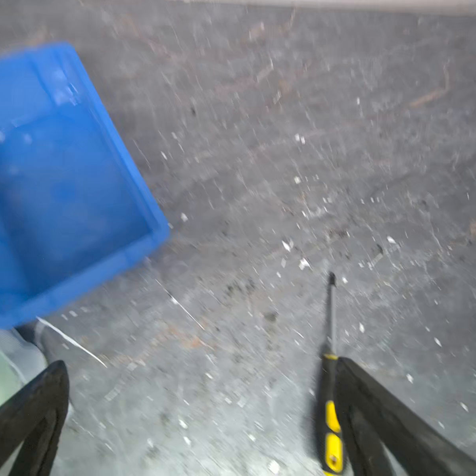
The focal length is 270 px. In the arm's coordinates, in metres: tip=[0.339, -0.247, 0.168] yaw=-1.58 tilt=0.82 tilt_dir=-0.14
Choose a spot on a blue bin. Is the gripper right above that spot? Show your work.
Blue bin: pixel (57, 219)
Where the gripper would land: (174, 353)
Gap right in the picture ≈ -0.114 m
Gap up in the picture ≈ 0.113 m
Picture right, in the arm's axes = (cos(yaw), sin(yaw)) = (cos(-1.58), sin(-1.58)) = (-0.009, -1.000)
Picture up, in the arm's axes = (-sin(yaw), cos(yaw)) = (1.000, -0.009)
Move = gap right × picture right + gap up × picture up = -0.114 × (-0.009, -1.000) + 0.113 × (1.000, -0.009) = (0.114, 0.113) m
New position = tip + move = (0.339, -0.247) + (0.114, 0.113) = (0.453, -0.134) m
Length of the move = √(0.114² + 0.113²) = 0.161 m
Lined up (within 0.02 m)? 0.161 ≥ 0.02, so no
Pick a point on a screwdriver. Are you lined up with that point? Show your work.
Screwdriver: pixel (330, 445)
Where the gripper would land: (174, 353)
Gap right in the picture ≈ 0.125 m
Gap up in the picture ≈ -0.064 m
Picture right, in the arm's axes = (cos(yaw), sin(yaw)) = (cos(-1.58), sin(-1.58)) = (-0.009, -1.000)
Picture up, in the arm's axes = (-sin(yaw), cos(yaw)) = (1.000, -0.009)
Move = gap right × picture right + gap up × picture up = 0.125 × (-0.009, -1.000) + (-0.064) × (1.000, -0.009) = (-0.065, -0.124) m
New position = tip + move = (0.339, -0.247) + (-0.065, -0.124) = (0.274, -0.371) m
Length of the move = √((-0.065)² + (-0.124)²) = 0.140 m
Lined up (within 0.02 m)? 0.140 ≥ 0.02, so no
